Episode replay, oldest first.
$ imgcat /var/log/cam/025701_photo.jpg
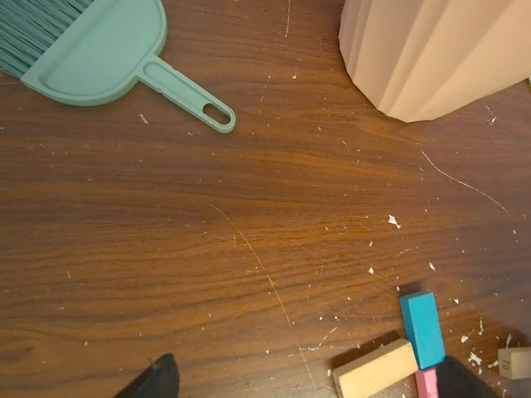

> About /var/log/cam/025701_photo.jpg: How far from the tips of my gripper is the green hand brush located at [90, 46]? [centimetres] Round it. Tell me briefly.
Approximately 25 cm.
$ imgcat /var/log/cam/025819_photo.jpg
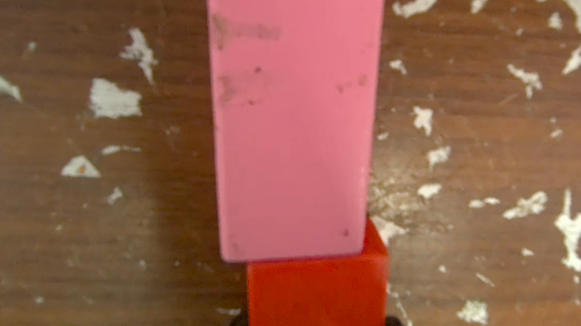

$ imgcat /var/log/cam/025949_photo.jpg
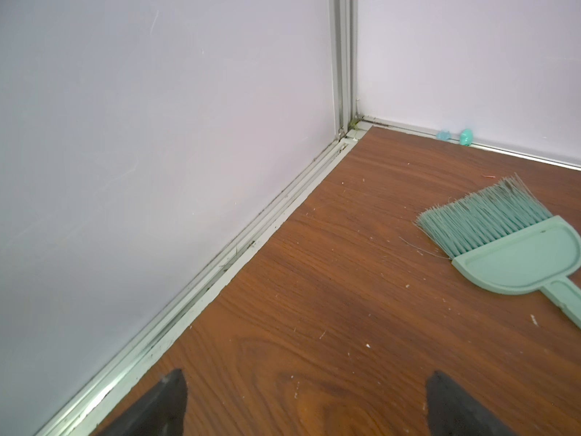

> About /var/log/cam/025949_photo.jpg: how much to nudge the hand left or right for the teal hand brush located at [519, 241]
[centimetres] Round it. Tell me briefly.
About 22 cm right.
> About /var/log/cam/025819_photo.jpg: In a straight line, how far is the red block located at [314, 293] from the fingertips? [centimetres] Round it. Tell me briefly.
3 cm, roughly.
